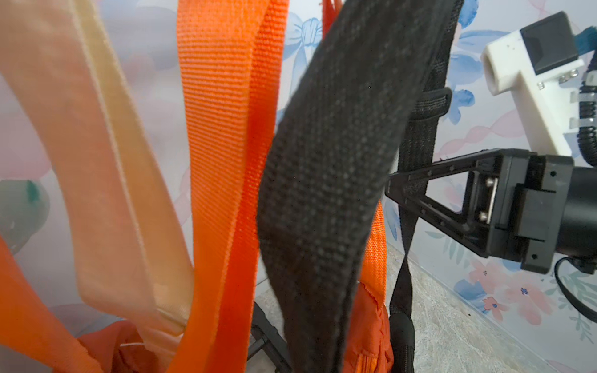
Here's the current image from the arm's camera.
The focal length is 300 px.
what depth is pixel (534, 235) at
No need to be exact. Reply in plain English.
It's about 17 cm away.

what depth is pixel (510, 245) at
No need to be exact. Reply in plain English.
It's about 19 cm away.

what depth is pixel (554, 156) at
No need to be exact. Reply in plain English.
It's about 17 cm away.

